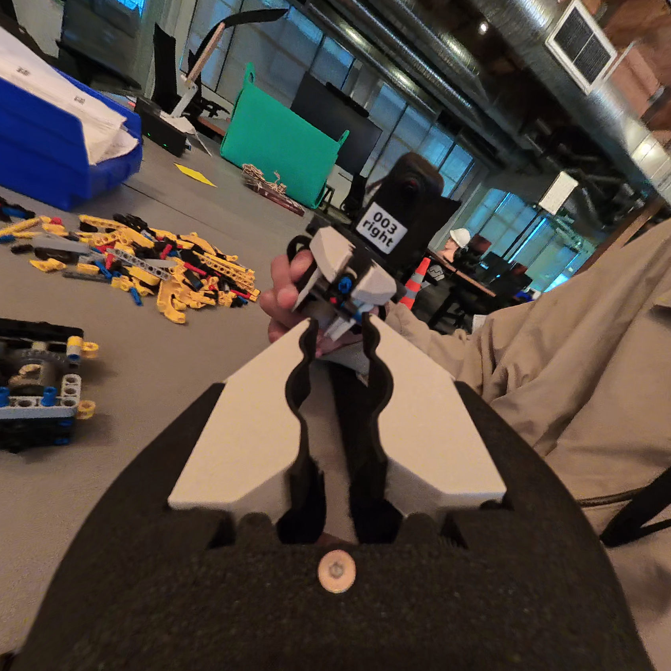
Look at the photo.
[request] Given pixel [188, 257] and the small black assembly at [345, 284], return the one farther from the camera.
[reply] Pixel [188, 257]
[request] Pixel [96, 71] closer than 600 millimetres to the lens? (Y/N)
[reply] N
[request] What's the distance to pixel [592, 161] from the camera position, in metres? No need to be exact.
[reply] 4.49 metres
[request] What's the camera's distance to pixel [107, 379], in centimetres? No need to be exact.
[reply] 23 centimetres
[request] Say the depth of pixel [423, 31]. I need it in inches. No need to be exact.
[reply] 164 inches
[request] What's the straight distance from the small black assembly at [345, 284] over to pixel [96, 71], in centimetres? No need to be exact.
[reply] 163 centimetres
